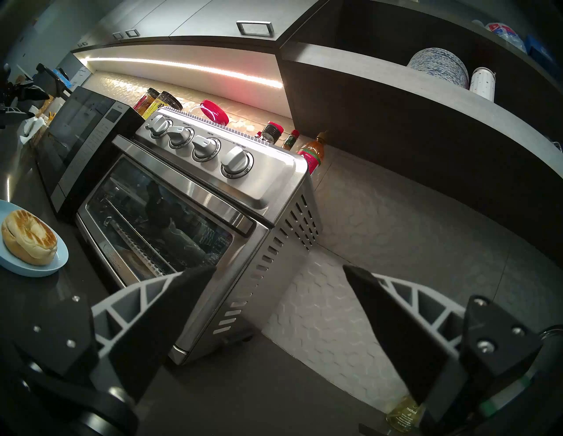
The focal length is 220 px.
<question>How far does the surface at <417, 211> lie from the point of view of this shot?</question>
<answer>around 23.1 inches</answer>
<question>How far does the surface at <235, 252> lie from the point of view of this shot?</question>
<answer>around 10.4 inches</answer>
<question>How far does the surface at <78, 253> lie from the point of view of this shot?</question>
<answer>around 13.9 inches</answer>
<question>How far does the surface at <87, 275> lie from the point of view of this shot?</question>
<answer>around 12.4 inches</answer>
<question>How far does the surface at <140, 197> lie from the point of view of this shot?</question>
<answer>around 13.6 inches</answer>
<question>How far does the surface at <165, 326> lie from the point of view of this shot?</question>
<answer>around 3.0 inches</answer>
